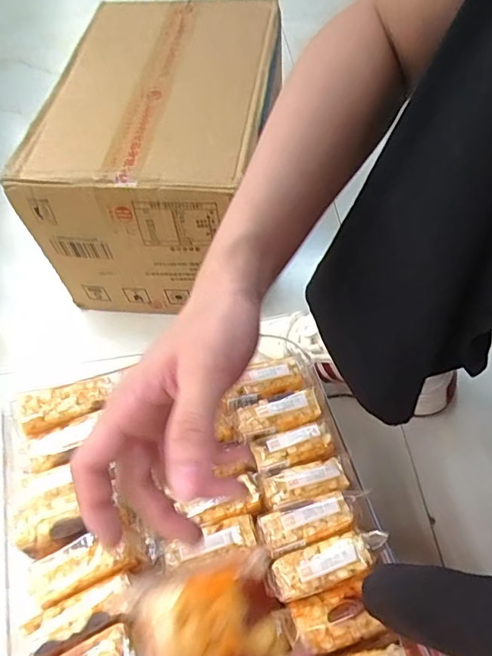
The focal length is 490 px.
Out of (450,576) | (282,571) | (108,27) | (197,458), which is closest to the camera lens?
(197,458)

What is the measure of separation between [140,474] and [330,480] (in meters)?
0.221

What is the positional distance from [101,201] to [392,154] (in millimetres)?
335

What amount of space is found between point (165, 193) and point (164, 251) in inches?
2.78

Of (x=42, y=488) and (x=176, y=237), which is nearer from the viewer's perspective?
(x=42, y=488)

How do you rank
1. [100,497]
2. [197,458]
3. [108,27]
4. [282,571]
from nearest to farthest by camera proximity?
[197,458] → [100,497] → [282,571] → [108,27]

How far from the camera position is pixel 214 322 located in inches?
8.79

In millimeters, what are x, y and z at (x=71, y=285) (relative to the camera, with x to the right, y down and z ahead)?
(-218, -52, 637)

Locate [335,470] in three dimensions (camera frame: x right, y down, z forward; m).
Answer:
(0.080, 0.127, 0.419)

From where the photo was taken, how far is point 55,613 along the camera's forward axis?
33.0 cm

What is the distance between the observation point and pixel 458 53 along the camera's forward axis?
235 mm

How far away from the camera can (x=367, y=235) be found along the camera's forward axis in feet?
1.053

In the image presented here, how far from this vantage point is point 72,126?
61.4 centimetres

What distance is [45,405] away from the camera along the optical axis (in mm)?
414

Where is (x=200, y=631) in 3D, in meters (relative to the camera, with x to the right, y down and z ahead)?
(-0.016, 0.109, 0.167)

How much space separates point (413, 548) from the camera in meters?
0.467

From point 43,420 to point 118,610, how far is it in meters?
0.166

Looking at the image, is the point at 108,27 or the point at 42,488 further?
the point at 108,27

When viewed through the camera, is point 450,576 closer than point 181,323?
No

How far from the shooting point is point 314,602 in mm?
363

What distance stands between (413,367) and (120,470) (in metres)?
0.198

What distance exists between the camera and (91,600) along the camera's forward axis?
33.1cm
